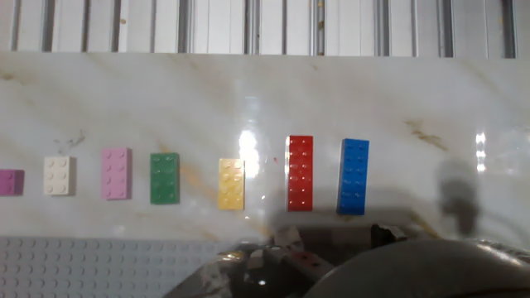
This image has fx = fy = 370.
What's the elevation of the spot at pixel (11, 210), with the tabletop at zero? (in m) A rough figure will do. 0.00
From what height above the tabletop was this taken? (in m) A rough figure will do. 0.25
